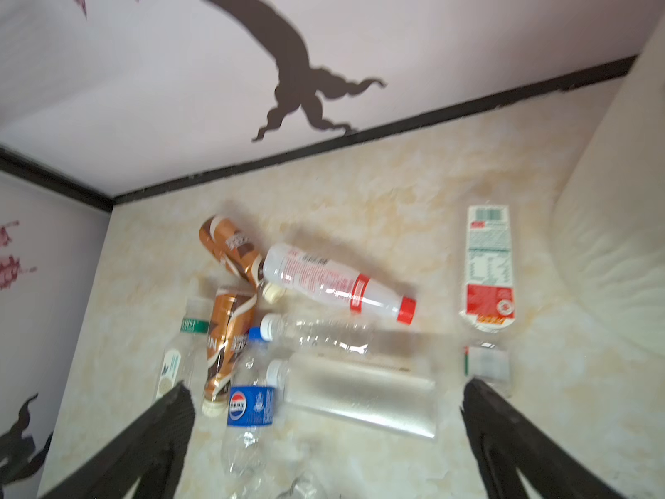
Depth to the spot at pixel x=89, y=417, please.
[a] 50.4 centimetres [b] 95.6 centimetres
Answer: a
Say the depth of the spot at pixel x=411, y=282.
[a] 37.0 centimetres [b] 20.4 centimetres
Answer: a
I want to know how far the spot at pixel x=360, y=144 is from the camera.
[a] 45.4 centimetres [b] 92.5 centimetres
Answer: a
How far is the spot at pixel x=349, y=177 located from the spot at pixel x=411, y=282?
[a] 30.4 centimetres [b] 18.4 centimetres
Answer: b
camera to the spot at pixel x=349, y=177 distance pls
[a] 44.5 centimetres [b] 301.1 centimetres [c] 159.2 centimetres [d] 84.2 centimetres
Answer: a
